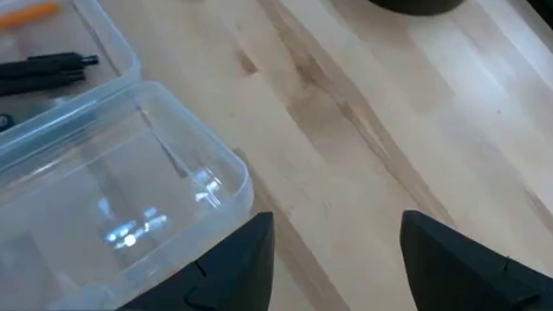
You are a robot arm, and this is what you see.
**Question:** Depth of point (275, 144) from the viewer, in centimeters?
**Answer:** 27.3cm, roughly.

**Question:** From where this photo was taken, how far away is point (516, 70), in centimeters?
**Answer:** It's 32.6cm away.

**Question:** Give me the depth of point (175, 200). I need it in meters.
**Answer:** It's 0.250m away.

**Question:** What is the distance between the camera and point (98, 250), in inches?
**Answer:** Maybe 9.2in.

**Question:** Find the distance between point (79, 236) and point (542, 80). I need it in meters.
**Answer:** Best guess: 0.383m.

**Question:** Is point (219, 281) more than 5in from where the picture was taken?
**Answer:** no

